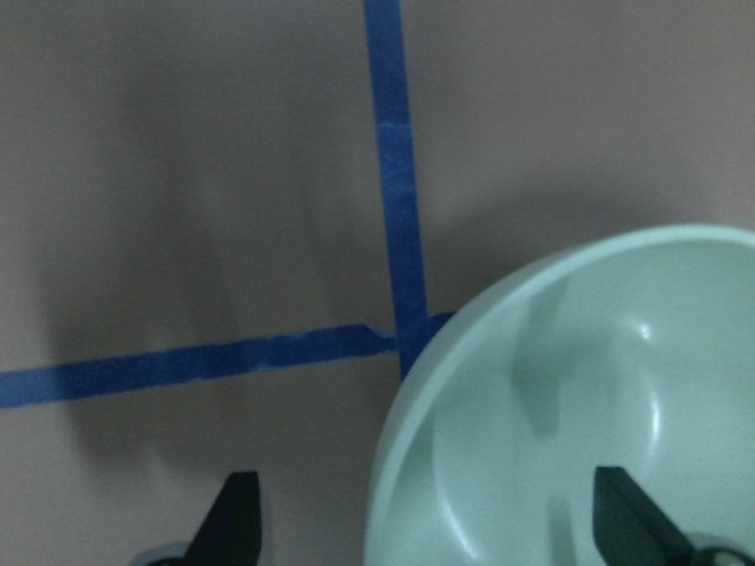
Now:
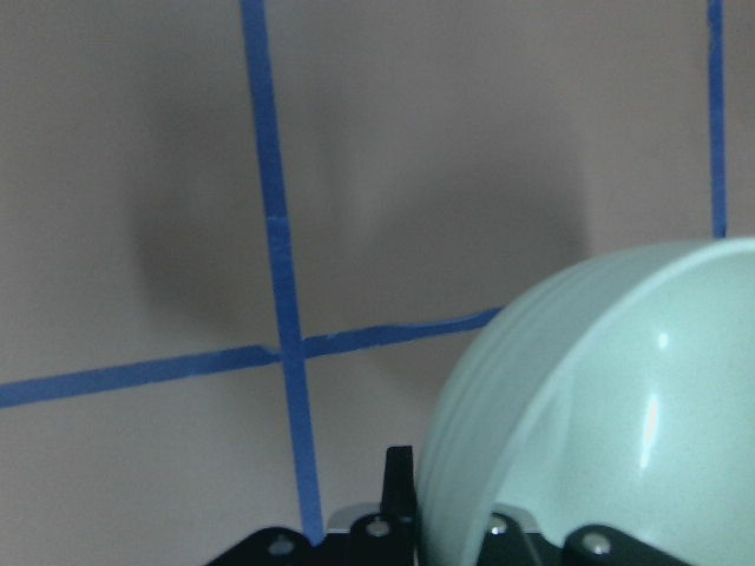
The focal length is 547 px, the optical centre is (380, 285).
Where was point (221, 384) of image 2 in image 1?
[307, 384]
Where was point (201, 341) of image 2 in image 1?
[277, 318]
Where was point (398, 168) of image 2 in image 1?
[577, 50]
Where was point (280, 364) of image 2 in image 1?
[393, 353]
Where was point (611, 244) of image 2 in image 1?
out of view
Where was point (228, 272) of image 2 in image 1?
[318, 211]
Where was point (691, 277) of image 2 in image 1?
out of view
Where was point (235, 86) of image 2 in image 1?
out of view
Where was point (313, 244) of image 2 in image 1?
[446, 169]
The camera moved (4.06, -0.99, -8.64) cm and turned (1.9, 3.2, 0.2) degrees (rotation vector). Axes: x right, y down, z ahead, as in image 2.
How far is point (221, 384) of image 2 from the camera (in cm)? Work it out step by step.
Match in image 1: (307, 384)
Lens distortion: small
Without the rotation = (307, 384) rotated by (-1.9, -3.2, -0.2) degrees = (275, 404)
Disparity in x = 275 - 221 = 54 px
Pixels from centre = 275 - 380 = -105 px
Depth = (focal length * move right - pixels from centre * move ahead) / disparity = (547 * 4.06 - (-105) * (-8.64)) / 54 = (2220.82 - 907.2) / 54 = 1313.62 / 54 = 24.3 cm
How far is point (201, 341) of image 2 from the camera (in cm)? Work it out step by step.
Match in image 1: (277, 318)
Lens distortion: small
Without the rotation = (277, 318) rotated by (-1.9, -3.2, -0.2) degrees = (245, 337)
Disparity in x = 245 - 201 = 44 px
Pixels from centre = 245 - 380 = -135 px
Depth = (focal length * move right - pixels from centre * move ahead) / disparity = (547 * 4.06 - (-135) * (-8.64)) / 44 = (2220.82 - 1166.4) / 44 = 1054.42 / 44 = 24.0 cm
